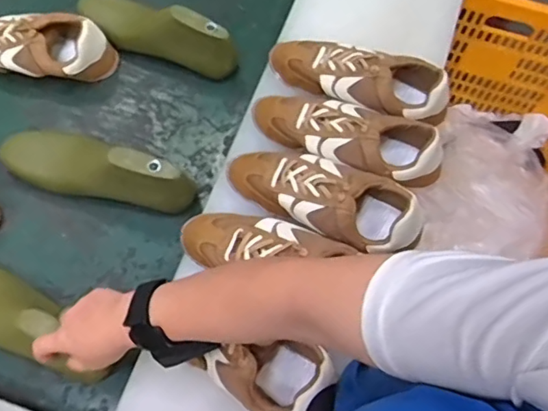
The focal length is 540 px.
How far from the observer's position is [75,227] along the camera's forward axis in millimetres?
714

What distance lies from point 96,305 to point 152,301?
82 mm

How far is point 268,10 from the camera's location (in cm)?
86.1

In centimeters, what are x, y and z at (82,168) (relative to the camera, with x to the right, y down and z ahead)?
(-23.8, -4.6, 66.8)

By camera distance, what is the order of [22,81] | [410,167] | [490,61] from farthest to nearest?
[490,61], [22,81], [410,167]

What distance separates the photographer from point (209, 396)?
0.59 m

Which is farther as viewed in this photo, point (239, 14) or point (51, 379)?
point (239, 14)

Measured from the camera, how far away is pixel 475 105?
1.27m

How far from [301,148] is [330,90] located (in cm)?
9.3

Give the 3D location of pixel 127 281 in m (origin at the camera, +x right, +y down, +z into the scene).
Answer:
(-0.188, 0.098, 0.690)

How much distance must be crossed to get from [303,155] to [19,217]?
38.6cm

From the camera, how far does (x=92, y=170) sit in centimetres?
66.5

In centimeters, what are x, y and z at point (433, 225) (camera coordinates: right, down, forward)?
(28.4, 3.6, 95.8)

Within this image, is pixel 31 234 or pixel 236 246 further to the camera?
pixel 31 234

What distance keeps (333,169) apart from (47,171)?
0.36 meters

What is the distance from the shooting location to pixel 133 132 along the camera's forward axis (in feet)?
2.55

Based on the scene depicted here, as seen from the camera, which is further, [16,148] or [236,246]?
[16,148]

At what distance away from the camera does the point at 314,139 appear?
2.176 ft

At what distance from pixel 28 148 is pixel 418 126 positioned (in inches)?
19.51

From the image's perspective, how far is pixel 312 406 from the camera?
1.500 feet

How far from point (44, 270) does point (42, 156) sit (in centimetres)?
14.6

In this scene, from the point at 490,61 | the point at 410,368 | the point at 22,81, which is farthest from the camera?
the point at 490,61

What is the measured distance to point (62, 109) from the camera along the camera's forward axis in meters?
0.78
